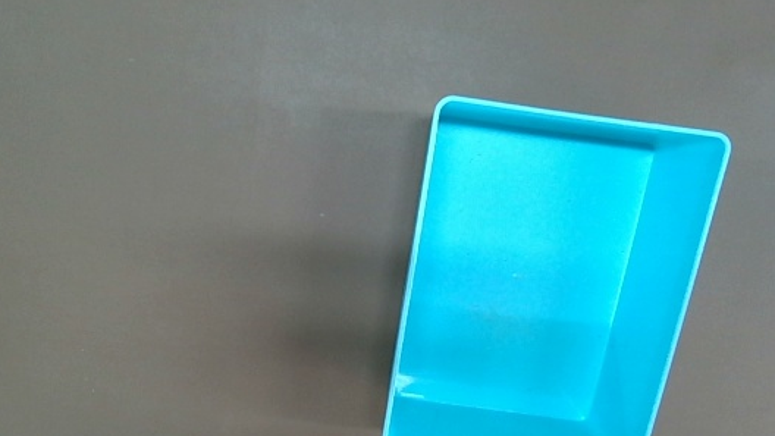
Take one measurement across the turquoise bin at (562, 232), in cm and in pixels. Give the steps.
Actual span ≈ 25.1 cm
Edges: (410, 269), (684, 313)
Span in the image = √((684 − 410)² + (313 − 269)²) = 278 px
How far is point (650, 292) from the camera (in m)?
0.533
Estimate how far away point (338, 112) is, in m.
0.553
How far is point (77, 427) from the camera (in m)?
0.641
